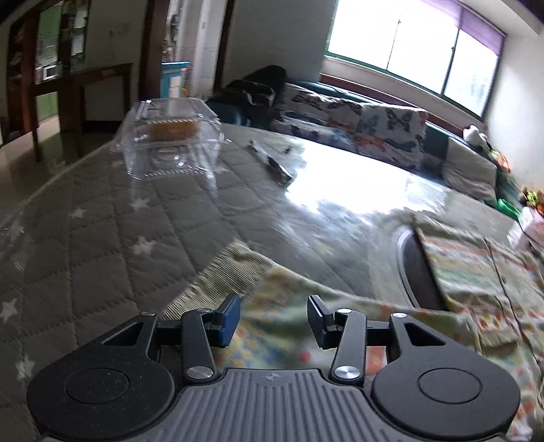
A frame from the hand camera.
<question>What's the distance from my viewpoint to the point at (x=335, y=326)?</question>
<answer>about 103 mm</answer>
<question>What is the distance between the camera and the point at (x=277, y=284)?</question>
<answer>about 201 mm</answer>
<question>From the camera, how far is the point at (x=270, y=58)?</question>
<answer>about 1637 mm</answer>
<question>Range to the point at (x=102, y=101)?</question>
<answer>about 1917 mm</answer>
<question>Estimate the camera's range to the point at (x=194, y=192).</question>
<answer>about 288 mm</answer>
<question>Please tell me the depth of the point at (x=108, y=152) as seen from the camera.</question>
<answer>about 345 mm</answer>
